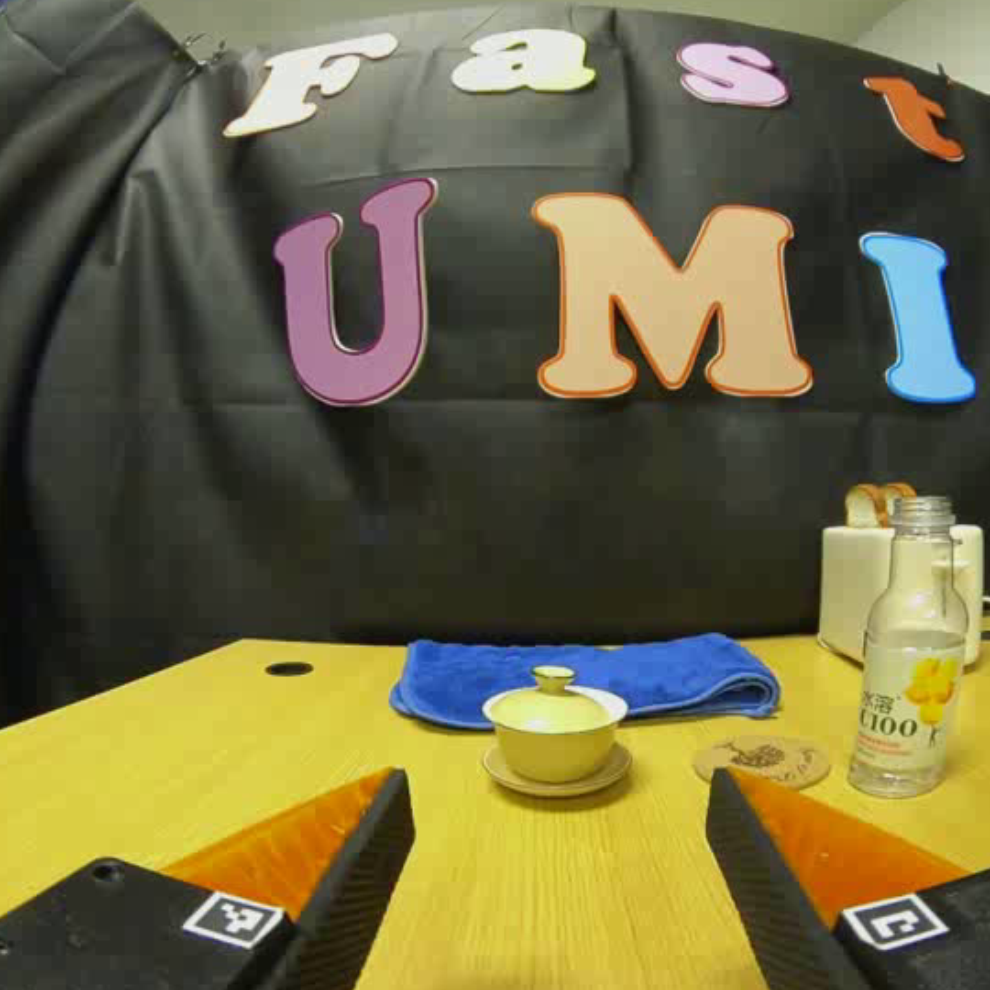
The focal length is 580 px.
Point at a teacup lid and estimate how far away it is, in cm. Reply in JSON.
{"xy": [543, 710], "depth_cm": 31.0}
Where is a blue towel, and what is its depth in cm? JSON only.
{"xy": [690, 677], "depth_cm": 46.1}
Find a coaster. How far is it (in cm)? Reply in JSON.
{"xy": [609, 774], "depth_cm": 31.5}
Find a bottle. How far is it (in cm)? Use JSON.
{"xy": [919, 622], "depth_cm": 26.4}
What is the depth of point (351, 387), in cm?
66.4
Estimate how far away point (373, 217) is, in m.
0.59
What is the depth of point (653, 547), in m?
0.69
